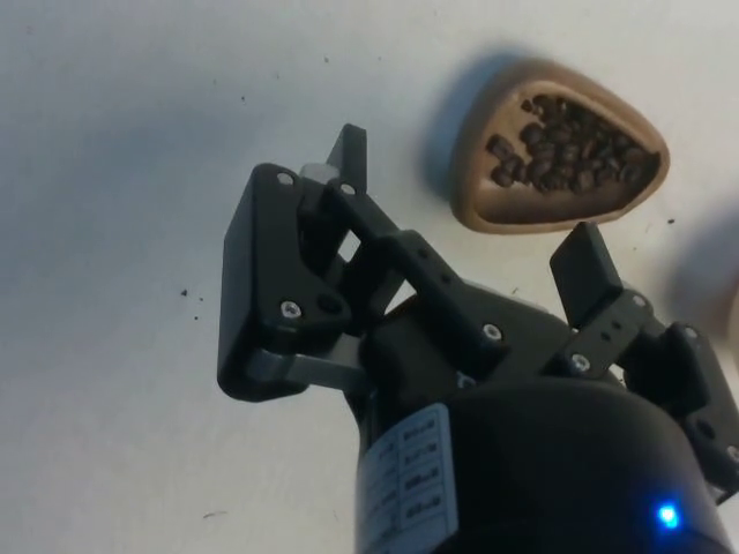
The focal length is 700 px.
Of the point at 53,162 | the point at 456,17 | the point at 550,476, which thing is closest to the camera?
the point at 550,476

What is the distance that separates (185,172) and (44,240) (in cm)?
7.6

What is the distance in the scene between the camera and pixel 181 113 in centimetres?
29.2

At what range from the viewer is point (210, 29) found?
0.27m

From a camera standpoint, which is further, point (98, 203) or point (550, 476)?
point (98, 203)

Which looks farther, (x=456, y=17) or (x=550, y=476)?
(x=456, y=17)

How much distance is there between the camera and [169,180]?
12.24 inches

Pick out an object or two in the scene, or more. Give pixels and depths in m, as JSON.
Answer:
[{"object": "cup", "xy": [557, 161], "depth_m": 0.310}]

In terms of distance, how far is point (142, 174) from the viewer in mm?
308

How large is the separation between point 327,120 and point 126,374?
0.18 m

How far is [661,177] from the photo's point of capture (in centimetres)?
30.8

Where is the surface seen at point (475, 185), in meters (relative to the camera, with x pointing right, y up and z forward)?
(0.044, 0.045, 0.301)

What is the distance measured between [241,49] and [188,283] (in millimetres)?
121

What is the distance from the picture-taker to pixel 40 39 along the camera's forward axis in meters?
0.27

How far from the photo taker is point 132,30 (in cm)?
27.0

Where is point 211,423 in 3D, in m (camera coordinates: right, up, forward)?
(-0.094, -0.078, 0.411)

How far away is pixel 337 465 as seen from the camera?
1.463 ft

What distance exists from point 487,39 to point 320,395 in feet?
0.71
